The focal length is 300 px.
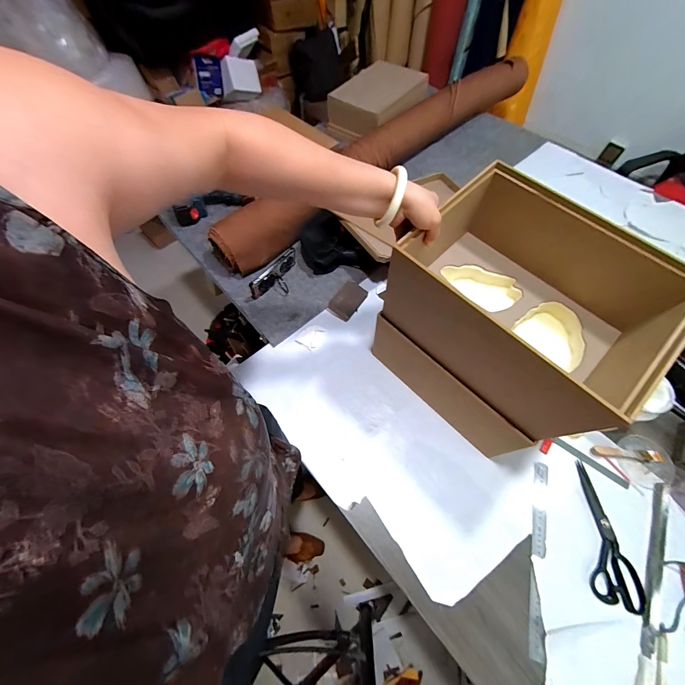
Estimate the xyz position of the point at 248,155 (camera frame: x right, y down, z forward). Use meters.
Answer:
(-0.096, -0.192, 0.310)

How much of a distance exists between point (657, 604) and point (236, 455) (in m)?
0.77

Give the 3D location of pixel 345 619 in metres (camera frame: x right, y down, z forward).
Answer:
(0.013, 0.939, 1.019)

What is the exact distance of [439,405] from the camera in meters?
0.69

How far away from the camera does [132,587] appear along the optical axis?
0.15m

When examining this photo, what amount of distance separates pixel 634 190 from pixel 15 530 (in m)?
1.47

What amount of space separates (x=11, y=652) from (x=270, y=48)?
6.155 feet

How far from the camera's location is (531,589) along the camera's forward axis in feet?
1.75

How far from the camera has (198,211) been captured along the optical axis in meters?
0.89

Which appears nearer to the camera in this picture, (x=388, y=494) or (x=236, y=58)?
(x=388, y=494)

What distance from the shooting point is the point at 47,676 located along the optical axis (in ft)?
0.37

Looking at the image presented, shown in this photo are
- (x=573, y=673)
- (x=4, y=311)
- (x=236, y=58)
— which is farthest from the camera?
(x=236, y=58)

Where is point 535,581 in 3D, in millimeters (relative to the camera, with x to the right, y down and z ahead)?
(347, 430, 539)

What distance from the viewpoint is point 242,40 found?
1.25 metres

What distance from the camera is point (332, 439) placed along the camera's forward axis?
67.4cm

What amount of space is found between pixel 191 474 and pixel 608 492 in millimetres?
768

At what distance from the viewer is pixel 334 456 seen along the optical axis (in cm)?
65.5

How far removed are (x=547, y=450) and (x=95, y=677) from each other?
74.5 cm

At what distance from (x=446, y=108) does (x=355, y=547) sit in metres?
1.59

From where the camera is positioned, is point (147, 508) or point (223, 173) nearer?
point (147, 508)

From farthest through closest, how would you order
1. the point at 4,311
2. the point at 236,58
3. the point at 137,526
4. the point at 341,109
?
the point at 236,58 > the point at 341,109 > the point at 137,526 > the point at 4,311

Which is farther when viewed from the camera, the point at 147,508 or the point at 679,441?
the point at 679,441

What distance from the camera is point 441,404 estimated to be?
0.68 meters
